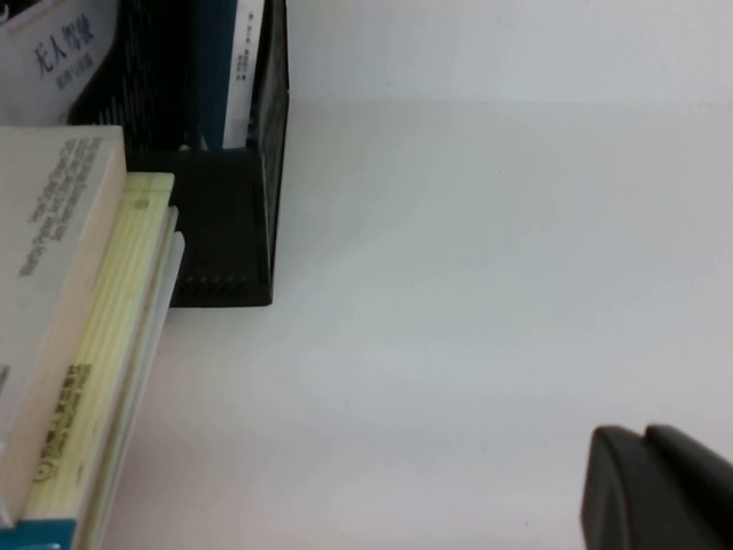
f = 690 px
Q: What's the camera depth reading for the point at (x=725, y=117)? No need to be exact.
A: 56 cm
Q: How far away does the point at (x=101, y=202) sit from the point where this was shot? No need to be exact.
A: 26 cm
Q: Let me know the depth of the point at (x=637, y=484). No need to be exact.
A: 9 cm
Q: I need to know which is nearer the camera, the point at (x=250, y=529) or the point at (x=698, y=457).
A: the point at (x=698, y=457)
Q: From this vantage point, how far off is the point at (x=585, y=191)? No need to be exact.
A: 47 cm
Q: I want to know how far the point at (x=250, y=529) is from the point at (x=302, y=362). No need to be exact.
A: 9 cm
